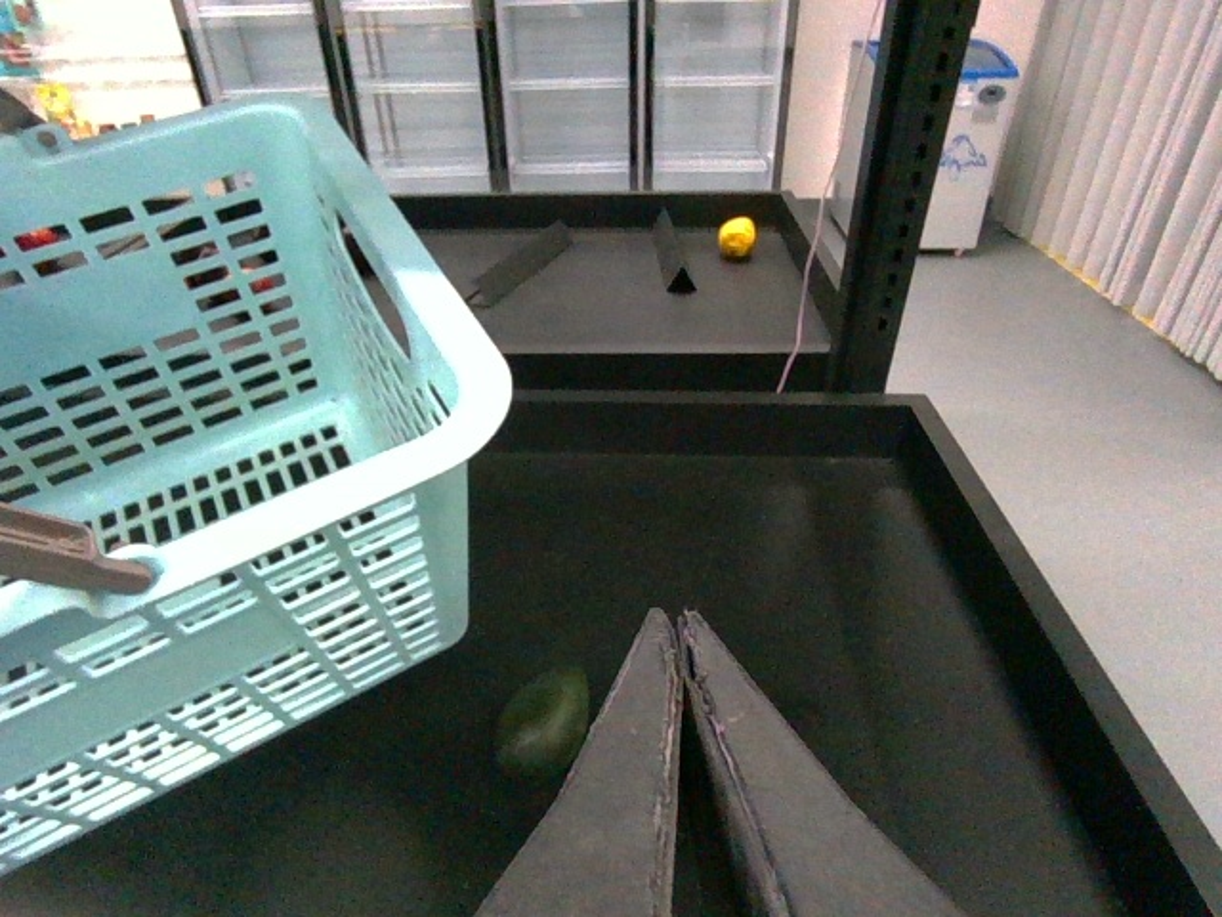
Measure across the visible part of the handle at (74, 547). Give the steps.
Real size: about 1.7 cm
Edge pixels: (65, 586), (81, 523)
Apparent size = sqrt((81 - 65)^2 + (586 - 523)^2) = 65 px
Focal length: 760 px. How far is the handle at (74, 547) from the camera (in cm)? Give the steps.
Depth = focal length * real size / apparent size = 760 * 1.7 / 65 = 19.9 cm
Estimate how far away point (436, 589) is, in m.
0.322
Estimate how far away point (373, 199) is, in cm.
33.0
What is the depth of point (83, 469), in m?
0.457
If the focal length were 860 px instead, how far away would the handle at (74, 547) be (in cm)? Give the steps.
Depth = focal length * real size / apparent size = 860 * 1.7 / 65 = 22.5 cm
